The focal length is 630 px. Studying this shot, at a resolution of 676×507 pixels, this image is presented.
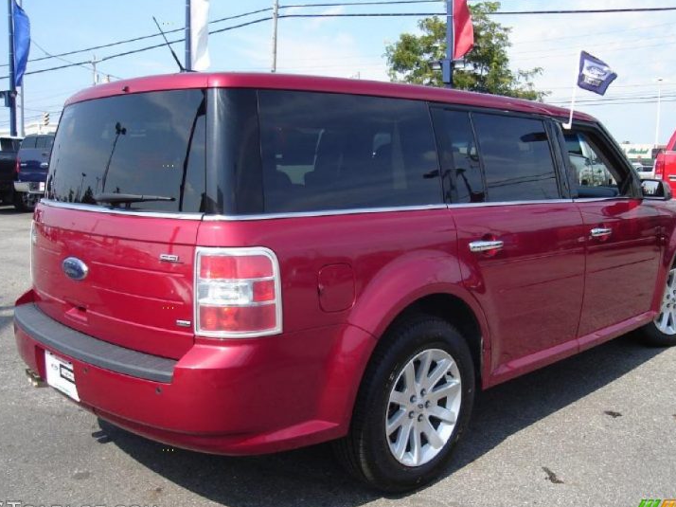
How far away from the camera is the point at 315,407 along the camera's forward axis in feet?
8.35

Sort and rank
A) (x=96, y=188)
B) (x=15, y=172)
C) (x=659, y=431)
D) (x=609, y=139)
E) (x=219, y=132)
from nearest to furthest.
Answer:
(x=219, y=132)
(x=96, y=188)
(x=659, y=431)
(x=609, y=139)
(x=15, y=172)

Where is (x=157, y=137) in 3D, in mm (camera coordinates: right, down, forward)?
(-757, -485, 2669)

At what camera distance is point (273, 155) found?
2522mm

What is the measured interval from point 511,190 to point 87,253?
2240 millimetres

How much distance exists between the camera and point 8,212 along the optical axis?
17.2m

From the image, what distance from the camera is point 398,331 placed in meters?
2.81

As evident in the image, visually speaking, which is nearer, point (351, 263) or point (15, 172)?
point (351, 263)

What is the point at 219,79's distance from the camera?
2.48 meters

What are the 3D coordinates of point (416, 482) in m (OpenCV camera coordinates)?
(0.37, 1.07, 2.94)

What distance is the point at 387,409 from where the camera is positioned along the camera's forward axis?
2.78 meters

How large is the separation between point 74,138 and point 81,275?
0.80m

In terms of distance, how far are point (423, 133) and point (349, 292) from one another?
1013 millimetres

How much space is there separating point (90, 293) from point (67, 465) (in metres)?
0.99

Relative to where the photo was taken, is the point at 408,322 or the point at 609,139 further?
the point at 609,139

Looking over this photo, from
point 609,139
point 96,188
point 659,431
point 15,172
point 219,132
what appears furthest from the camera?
point 15,172

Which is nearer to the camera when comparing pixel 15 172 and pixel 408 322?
pixel 408 322

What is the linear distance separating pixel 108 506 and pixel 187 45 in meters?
10.2

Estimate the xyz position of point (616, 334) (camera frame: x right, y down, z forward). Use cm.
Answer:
(192, 55, 428)

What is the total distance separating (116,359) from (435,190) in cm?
166

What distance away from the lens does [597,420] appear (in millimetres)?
3757

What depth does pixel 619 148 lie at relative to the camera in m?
4.54

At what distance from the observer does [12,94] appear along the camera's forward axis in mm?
23111
